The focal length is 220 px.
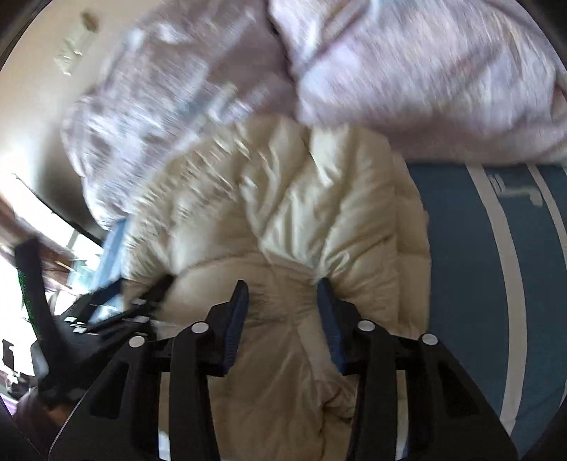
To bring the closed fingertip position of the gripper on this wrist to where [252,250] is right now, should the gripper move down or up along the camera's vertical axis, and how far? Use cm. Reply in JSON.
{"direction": "up", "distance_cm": 2.4}

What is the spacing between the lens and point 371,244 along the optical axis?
108 mm

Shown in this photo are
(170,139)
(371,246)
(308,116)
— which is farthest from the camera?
(170,139)

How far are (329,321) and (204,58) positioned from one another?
0.31 m

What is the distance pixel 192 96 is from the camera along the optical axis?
9.33 inches

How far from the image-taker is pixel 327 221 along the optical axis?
0.12m

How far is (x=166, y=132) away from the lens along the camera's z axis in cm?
28.9

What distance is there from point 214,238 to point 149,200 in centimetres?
9.3

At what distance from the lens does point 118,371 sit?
0.156ft

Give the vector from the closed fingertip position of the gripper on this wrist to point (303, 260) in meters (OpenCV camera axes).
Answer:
(0.011, -0.020, -0.004)

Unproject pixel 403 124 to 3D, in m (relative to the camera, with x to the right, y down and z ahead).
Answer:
(0.140, -0.124, 0.205)

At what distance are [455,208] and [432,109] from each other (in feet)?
0.37

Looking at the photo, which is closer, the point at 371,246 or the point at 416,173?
the point at 371,246

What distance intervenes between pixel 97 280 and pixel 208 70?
1.824ft

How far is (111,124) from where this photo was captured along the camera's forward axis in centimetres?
27.2

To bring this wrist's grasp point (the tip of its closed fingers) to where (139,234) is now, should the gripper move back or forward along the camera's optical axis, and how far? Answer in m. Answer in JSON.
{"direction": "forward", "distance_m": 0.048}

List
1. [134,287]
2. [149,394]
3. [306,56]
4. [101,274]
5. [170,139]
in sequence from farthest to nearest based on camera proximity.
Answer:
[101,274], [170,139], [306,56], [134,287], [149,394]

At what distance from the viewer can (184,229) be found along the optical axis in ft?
0.52

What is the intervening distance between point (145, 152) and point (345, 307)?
39.4cm

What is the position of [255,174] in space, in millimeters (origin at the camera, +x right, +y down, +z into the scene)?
(-18, -39, 147)

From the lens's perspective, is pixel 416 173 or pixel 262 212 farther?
pixel 416 173

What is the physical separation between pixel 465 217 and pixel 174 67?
404mm

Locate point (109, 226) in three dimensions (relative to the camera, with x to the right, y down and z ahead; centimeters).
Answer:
(-49.0, -1.3, 48.0)

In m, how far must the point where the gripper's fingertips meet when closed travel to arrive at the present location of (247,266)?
0.03

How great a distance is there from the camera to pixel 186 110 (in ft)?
0.85

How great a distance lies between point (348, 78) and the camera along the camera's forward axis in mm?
197

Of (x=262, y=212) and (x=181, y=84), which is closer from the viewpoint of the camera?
(x=262, y=212)
